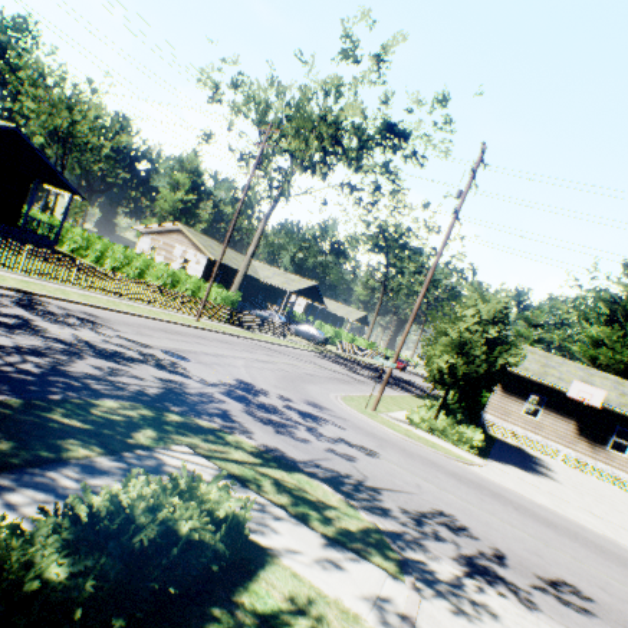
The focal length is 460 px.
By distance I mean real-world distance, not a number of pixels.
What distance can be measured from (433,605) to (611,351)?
40159 mm

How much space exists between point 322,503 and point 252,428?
3.35 meters

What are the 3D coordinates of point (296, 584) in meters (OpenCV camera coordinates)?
(-0.20, 3.17, 5.15)

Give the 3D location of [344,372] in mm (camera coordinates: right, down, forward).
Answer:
(2061, 4237, 32212)

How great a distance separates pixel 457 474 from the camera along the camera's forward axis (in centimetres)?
1462

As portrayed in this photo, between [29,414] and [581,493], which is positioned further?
[581,493]

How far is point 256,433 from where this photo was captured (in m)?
10.5

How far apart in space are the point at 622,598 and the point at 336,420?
27.9 ft

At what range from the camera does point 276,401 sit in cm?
1460

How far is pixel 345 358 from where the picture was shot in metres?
46.6

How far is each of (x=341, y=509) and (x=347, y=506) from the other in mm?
271

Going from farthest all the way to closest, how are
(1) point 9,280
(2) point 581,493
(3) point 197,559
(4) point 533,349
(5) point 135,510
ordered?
(4) point 533,349 > (2) point 581,493 > (1) point 9,280 > (3) point 197,559 > (5) point 135,510

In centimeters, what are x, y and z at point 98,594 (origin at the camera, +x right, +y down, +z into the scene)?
(-172, 224, 341)

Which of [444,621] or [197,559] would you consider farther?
[444,621]

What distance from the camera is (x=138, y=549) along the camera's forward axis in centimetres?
402

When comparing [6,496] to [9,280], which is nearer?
[6,496]

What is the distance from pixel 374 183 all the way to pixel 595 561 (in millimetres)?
27337

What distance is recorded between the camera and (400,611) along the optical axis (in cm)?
548

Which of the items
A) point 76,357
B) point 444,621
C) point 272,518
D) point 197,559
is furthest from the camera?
point 76,357

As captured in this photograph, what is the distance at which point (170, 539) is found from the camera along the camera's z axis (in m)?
4.16

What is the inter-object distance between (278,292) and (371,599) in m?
58.1

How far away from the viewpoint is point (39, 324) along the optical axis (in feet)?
40.4

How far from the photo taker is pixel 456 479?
14.0 m
